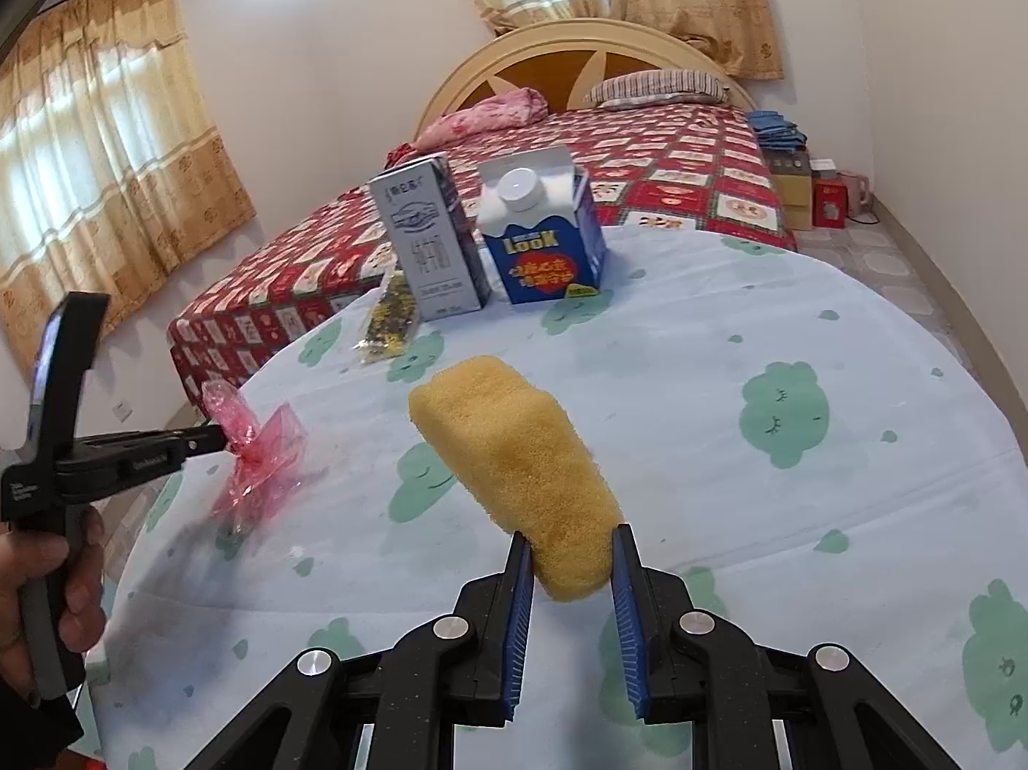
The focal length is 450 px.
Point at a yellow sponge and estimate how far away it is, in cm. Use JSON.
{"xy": [516, 461], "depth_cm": 11.7}
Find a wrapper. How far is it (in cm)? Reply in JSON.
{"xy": [261, 453], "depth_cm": 24.1}
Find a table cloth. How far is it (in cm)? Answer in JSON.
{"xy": [791, 476], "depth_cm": 16.9}
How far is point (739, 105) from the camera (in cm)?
164.5
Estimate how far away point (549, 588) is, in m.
0.116
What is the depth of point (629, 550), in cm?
10.4
